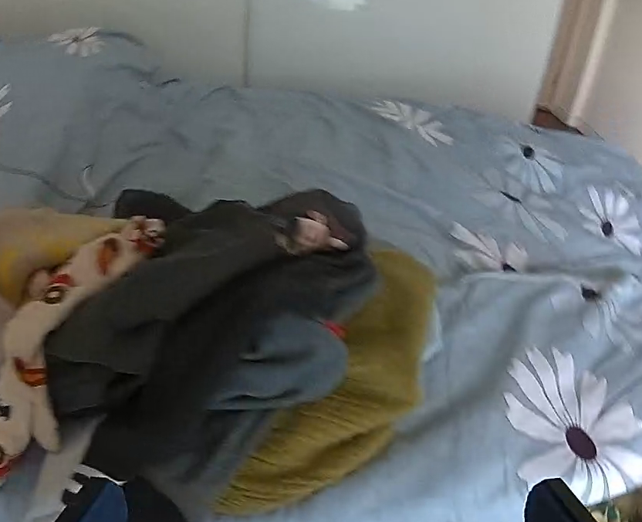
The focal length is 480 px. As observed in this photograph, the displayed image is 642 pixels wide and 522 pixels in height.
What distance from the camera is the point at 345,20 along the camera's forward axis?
1107 mm

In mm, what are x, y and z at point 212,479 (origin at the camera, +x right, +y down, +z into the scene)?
(-95, 186, 371)

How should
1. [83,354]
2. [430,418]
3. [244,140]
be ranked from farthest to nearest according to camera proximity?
[244,140] > [430,418] > [83,354]

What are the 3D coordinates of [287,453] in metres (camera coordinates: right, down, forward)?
(-0.031, 0.175, 0.409)

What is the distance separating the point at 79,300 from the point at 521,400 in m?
0.469

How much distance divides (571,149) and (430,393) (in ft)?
2.771

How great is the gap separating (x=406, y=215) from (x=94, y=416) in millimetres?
540

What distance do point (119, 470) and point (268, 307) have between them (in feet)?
0.605

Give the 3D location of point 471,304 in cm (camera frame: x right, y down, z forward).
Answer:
(19.5, 5.3, 59.3)

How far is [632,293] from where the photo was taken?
643 millimetres

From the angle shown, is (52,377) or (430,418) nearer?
(52,377)

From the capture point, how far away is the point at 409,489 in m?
0.409

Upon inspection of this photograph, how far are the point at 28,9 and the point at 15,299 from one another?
959 millimetres

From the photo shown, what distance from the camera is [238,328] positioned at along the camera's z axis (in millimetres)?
362

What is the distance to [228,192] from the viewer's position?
730mm

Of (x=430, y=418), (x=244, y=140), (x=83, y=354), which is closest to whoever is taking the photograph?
(x=83, y=354)

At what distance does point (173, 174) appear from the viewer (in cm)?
76.1

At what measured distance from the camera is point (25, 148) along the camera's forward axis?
0.662 m

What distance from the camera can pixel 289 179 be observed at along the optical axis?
0.775 meters

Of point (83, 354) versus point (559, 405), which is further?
point (559, 405)

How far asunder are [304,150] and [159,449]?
0.631 metres

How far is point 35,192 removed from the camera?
25.48 inches

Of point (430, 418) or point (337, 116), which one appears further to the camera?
point (337, 116)
